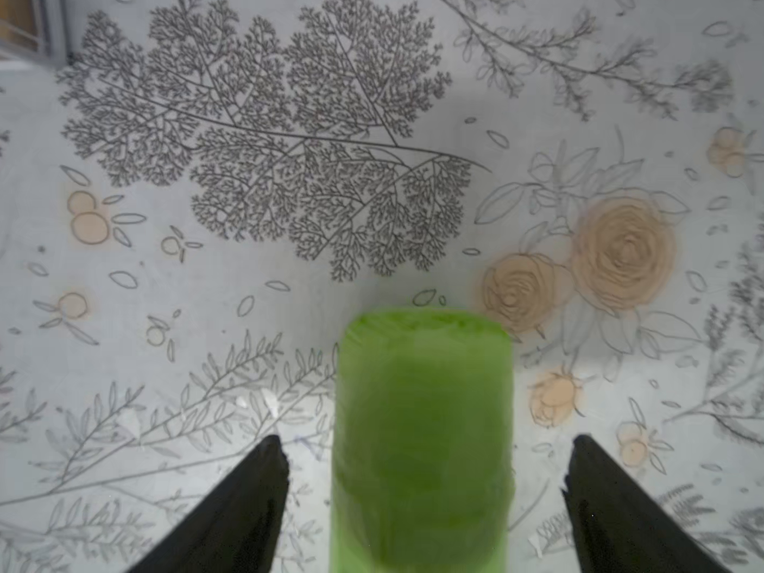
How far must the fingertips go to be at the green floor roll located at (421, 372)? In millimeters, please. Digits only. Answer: 26
